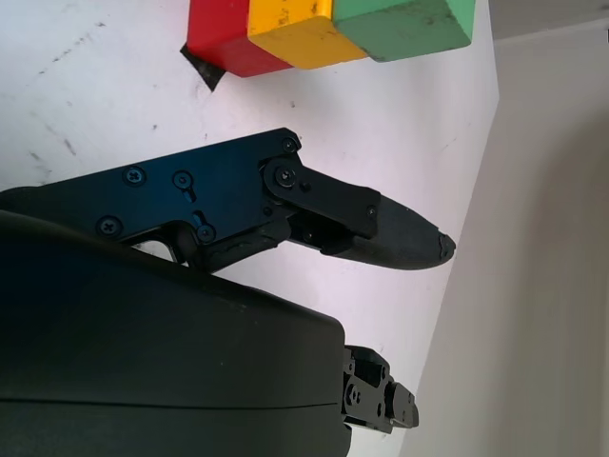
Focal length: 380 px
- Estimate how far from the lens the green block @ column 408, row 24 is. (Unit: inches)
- Depth: 6.2 in.
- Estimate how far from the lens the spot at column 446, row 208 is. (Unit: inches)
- Depth: 26.3 in.
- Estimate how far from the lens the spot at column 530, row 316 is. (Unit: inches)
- Depth: 34.7 in.
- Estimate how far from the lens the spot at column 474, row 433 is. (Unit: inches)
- Depth: 31.8 in.
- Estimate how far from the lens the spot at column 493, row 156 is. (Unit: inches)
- Depth: 43.7 in.
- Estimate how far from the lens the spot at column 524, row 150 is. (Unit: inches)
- Depth: 42.6 in.
